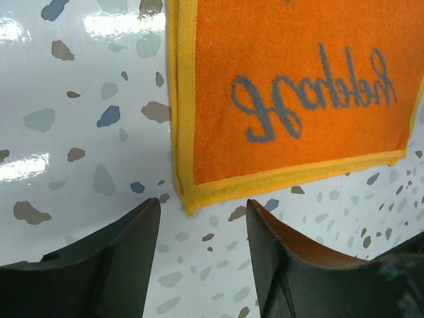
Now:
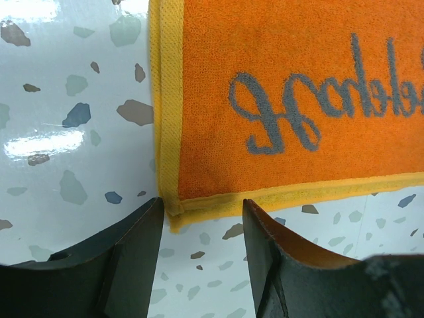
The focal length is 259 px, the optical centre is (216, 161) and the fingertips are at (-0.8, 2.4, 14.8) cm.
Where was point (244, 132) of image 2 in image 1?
[243, 124]
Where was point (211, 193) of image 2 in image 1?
[220, 178]
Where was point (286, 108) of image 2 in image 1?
[274, 103]
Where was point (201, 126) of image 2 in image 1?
[210, 120]
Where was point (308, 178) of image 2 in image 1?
[295, 161]
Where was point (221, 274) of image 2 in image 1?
[228, 254]
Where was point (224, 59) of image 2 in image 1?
[226, 66]
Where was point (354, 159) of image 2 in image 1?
[329, 144]
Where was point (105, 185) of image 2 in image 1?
[130, 177]
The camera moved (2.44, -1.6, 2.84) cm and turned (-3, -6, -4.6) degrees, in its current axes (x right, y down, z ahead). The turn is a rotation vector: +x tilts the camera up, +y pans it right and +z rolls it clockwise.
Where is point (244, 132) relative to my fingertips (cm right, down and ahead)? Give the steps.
In image 1: (243, 124)
Lens distortion: small
Corrected for the turn = (243, 124) rotated by (3, 6, 4.6) degrees = (275, 113)
Shift in x = 275 - 244 = 31 px
Pixels from centre = 275 - 216 = 59 px
Depth = (focal length × move right - pixels from centre × move ahead) / shift = (259 × 2.44 - 59 × 2.84) / 31 = (631.96 - 167.56) / 31 = 464.4 / 31 = 15.0 cm
Right of the camera = (x - centre x) × depth / focal length = (244 - 216) × 15.0 / 259 = 1.6 cm
Down from the camera = (y - centre y) × depth / focal length = (132 - 161) × 15.0 / 259 = -1.7 cm
Offset = (right, down, depth) - fingertips = (1.6, -1.7, 15.0) - (-0.8, 2.4, 14.8) = (2.4, -4.1, 0.2) cm
Is that point where the fingertips would close? no
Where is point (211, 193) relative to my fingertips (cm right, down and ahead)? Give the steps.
In image 1: (220, 178)
Lens distortion: small
Corrected for the turn = (220, 178) rotated by (3, 6, 4.6) degrees = (246, 166)
Shift in x = 246 - 211 = 35 px
Pixels from centre = 246 - 216 = 30 px
Depth = (focal length × move right - pixels from centre × move ahead) / shift = (259 × 2.44 - 30 × 2.84) / 35 = (631.96 - 85.2) / 35 = 546.76 / 35 = 15.6 cm
Right of the camera = (x - centre x) × depth / focal length = (211 - 216) × 15.6 / 259 = -0.3 cm
Down from the camera = (y - centre y) × depth / focal length = (193 - 161) × 15.6 / 259 = 1.9 cm
Offset = (right, down, depth) - fingertips = (-0.3, 1.9, 15.6) - (-0.8, 2.4, 14.8) = (0.5, -0.5, 0.8) cm
Is that point where the fingertips would close? maybe
